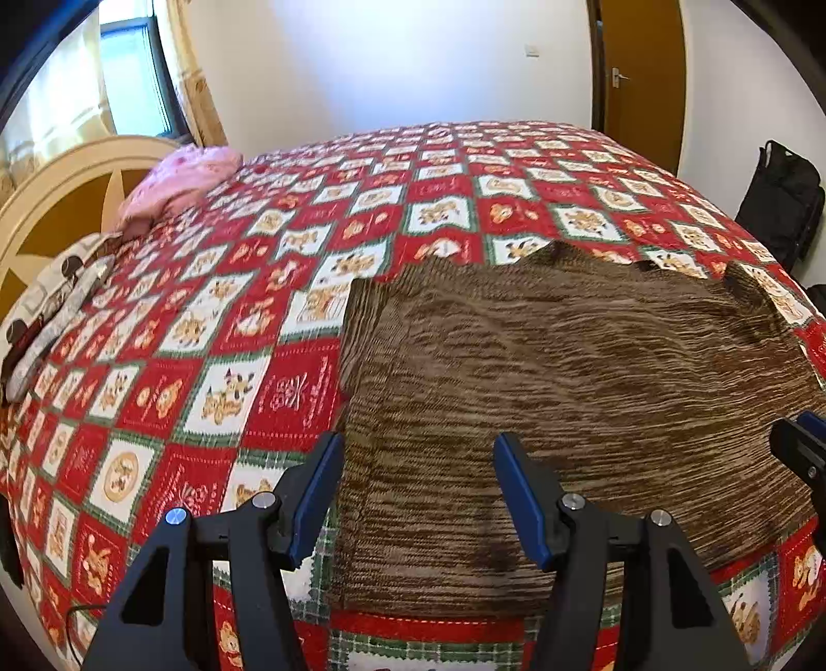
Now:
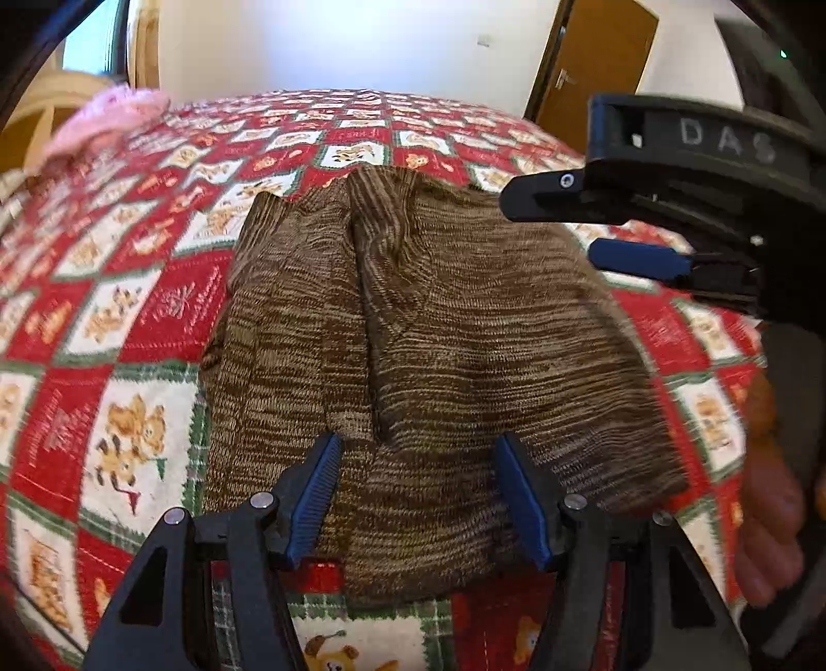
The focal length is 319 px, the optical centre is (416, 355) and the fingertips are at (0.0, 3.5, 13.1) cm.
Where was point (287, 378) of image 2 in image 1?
[402, 475]
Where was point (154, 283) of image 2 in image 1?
[265, 369]
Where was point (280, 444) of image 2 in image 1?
[396, 529]
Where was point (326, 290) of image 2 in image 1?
[432, 390]
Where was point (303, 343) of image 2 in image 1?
[415, 445]
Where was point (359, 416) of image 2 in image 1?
[465, 506]
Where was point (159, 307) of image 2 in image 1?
[274, 396]
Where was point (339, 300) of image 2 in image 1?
[445, 402]
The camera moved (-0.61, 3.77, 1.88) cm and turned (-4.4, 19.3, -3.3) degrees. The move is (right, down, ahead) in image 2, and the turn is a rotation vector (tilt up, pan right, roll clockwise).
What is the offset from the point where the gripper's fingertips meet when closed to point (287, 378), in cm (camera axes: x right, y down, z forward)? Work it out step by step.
Same point in image 1: (402, 475)
Lens distortion: too large to triangulate
Estimated depth ≈ 12.4 cm
Right of the camera ≈ -5.3 cm
Down from the camera ≈ 0.9 cm
Offset = (right, down, depth) − fingertips = (-5.3, 0.9, 12.4) − (0.0, 3.5, 13.1) = (-5.3, -2.6, -0.7) cm
Between the fingers? no
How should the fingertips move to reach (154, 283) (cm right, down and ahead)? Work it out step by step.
Same point in image 1: (265, 369)
Lens distortion: too large to triangulate
Estimated depth ≈ 16.7 cm
Right of the camera ≈ -18.9 cm
Down from the camera ≈ -5.2 cm
Offset = (right, down, depth) − fingertips = (-18.9, -5.2, 16.7) − (0.0, 3.5, 13.1) = (-18.9, -8.7, 3.6) cm
Between the fingers? no
